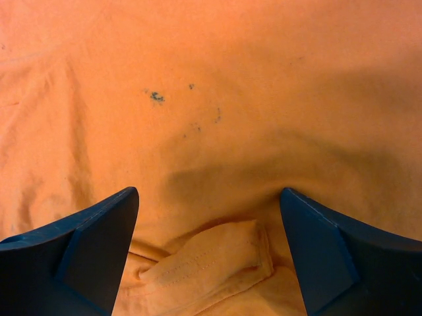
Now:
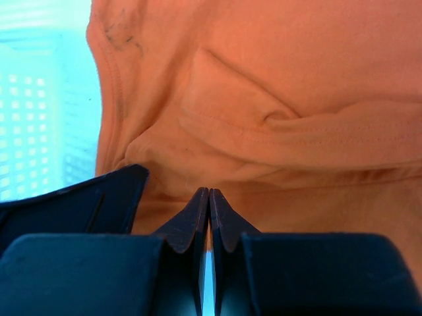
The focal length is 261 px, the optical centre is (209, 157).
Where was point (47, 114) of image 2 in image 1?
out of view
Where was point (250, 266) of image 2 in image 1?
on the gripper
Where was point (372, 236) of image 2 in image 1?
on the gripper
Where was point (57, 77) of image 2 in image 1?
out of view
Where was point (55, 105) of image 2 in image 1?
out of view
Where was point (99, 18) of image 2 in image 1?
out of view
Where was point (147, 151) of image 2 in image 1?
out of view
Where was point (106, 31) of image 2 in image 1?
out of view
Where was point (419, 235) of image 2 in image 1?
out of view
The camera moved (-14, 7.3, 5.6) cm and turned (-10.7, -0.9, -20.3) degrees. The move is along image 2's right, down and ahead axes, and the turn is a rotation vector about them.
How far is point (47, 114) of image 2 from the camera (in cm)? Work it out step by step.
Same point in image 1: out of view, so can't triangulate
Depth ≈ 26.6 cm
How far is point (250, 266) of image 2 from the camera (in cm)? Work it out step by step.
Same point in image 1: it moves with the camera, so can't triangulate
Depth ≈ 3.1 cm
